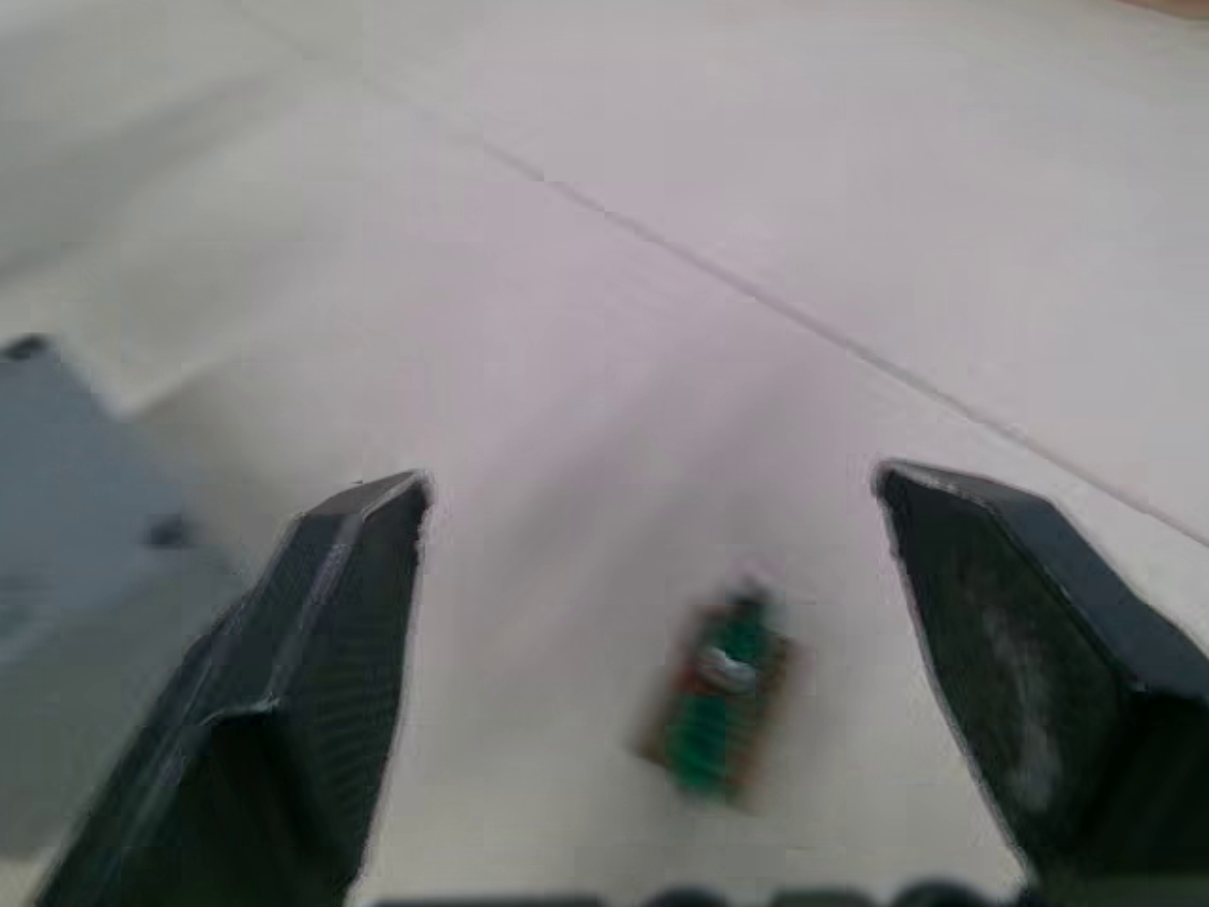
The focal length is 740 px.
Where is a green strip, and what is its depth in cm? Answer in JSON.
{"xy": [718, 715], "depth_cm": 15.3}
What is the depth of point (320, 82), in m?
0.336
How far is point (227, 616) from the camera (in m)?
0.065
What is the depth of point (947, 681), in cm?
8.3
